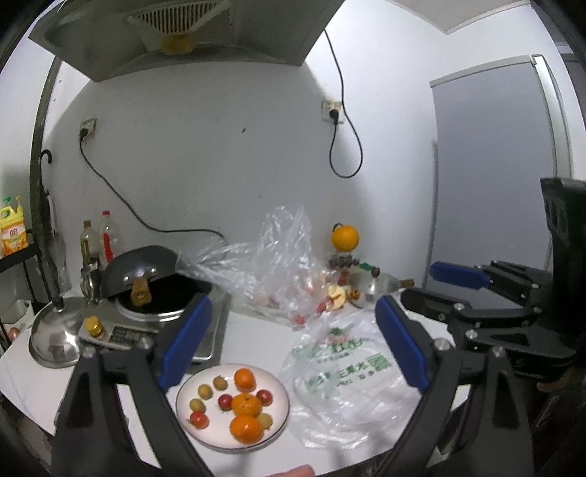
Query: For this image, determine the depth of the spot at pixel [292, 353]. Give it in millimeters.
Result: 420 millimeters
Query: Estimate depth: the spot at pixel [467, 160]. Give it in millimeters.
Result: 538 millimeters
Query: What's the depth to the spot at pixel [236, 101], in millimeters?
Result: 678 millimeters
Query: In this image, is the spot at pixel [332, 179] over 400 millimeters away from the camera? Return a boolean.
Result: true
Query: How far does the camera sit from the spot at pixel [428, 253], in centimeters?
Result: 101.0 centimeters
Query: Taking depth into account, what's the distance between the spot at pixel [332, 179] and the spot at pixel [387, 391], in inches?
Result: 28.0 inches
